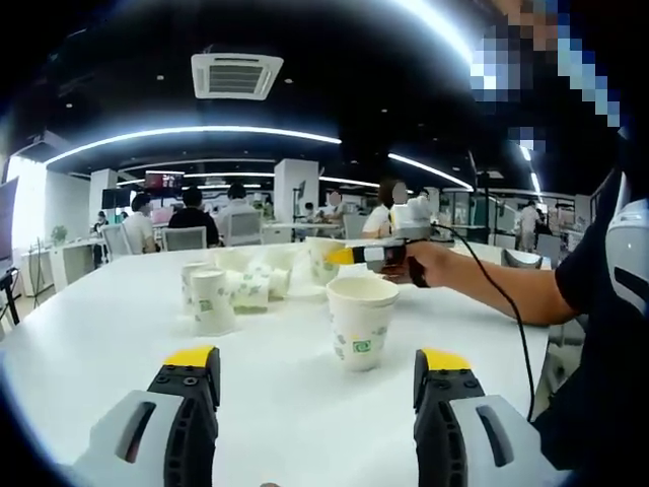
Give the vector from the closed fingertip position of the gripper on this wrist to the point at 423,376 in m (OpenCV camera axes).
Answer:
(0.052, 0.009, -0.041)

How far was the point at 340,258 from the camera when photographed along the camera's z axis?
0.357 m

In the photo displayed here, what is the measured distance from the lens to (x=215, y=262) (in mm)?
383

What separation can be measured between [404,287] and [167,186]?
3206 mm

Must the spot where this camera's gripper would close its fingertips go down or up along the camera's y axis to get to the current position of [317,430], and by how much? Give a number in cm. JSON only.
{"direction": "down", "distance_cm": 8.5}

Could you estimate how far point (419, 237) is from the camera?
1.081 ft

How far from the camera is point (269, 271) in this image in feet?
1.290

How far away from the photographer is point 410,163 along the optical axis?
475.1cm

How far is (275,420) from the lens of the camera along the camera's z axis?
5.21 inches

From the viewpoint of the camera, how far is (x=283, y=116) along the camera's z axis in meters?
2.972

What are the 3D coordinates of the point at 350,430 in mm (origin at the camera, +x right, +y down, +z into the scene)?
(22, 135, 123)

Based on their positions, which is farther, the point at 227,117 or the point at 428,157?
the point at 428,157

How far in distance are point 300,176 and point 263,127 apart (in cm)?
177.8

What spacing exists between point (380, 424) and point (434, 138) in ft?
14.931

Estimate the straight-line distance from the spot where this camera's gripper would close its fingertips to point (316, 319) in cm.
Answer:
20.4

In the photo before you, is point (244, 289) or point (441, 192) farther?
point (441, 192)

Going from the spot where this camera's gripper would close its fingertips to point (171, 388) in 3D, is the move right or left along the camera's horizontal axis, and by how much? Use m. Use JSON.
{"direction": "left", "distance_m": 0.057}

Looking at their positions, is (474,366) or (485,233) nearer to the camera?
(474,366)

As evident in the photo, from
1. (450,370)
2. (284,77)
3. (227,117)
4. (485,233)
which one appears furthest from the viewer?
(227,117)

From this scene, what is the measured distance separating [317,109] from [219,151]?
9.863 ft

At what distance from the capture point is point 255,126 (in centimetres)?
325.2

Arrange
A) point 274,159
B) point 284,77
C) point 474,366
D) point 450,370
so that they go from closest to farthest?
point 450,370
point 474,366
point 284,77
point 274,159

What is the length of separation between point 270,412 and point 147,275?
1.997ft

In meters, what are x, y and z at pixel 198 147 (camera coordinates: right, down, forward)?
(-2.869, -2.482, 3.963)

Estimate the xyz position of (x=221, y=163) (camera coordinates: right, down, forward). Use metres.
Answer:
(-2.697, -2.439, 4.999)

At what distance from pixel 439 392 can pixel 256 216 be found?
8.511 ft

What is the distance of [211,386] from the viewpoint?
0.075m
